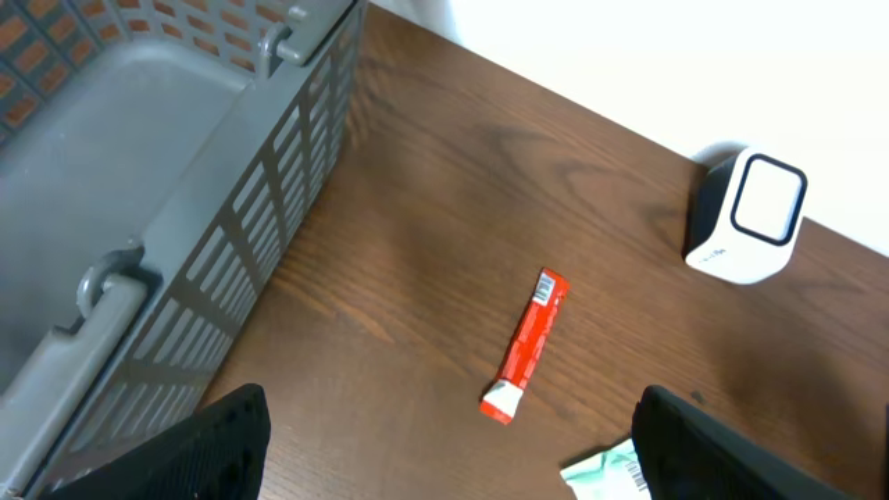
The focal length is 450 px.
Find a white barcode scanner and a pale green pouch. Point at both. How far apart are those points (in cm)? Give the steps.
White barcode scanner: pixel (752, 193), depth ≈ 45.6 cm
Pale green pouch: pixel (603, 478), depth ≈ 40.9 cm
Difference in the image plane ≈ 31.5 cm
Depth difference = 45.6 − 40.9 = 4.7 cm
Distance = √(difference in the image plane² + depth difference²) = √(31.5² + 4.7²) = 31.8 cm
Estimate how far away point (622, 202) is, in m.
0.515
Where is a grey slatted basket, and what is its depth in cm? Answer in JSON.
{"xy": [174, 97], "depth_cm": 42.3}
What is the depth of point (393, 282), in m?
0.430
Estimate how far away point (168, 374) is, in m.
0.225
